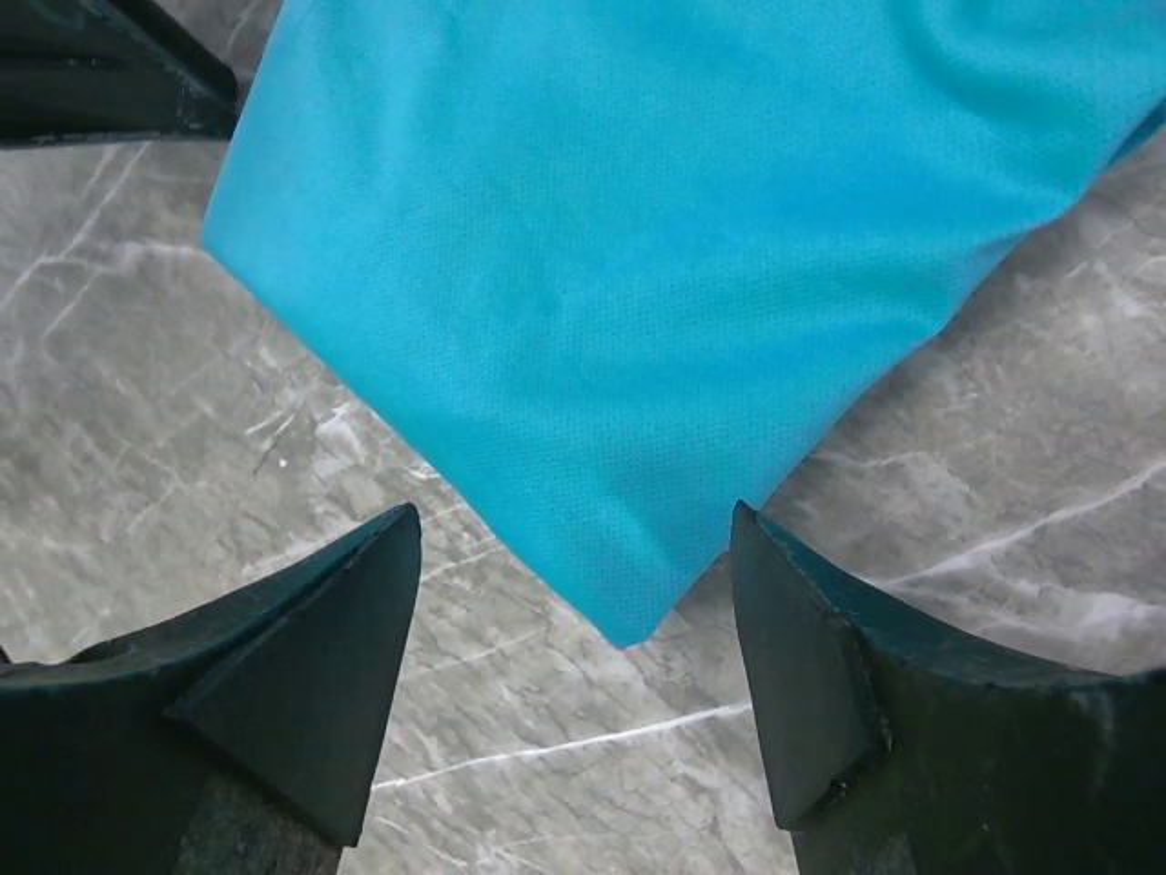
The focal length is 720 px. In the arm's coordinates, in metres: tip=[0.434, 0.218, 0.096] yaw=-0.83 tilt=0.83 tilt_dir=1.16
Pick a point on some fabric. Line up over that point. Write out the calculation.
Fabric: pixel (609, 245)
Where the gripper would land: (643, 485)
Error right in the picture ≈ -0.011 m
Error up in the picture ≈ 0.061 m
Picture right, in the arm's axes = (cos(yaw), sin(yaw)) = (cos(-0.83), sin(-0.83)) = (0.675, -0.738)
Picture up, in the arm's axes = (-sin(yaw), cos(yaw)) = (0.738, 0.675)
Move = error right × picture right + error up × picture up = -0.011 × (0.675, -0.738) + 0.061 × (0.738, 0.675) = (0.038, 0.049) m
Goal = tip + move = (0.434, 0.218) + (0.038, 0.049) = (0.472, 0.267) m
Length of the move = √(0.038² + 0.049²) = 0.062 m
Lined up before the move (within 0.02 m)? 0.062 ≥ 0.02, so no
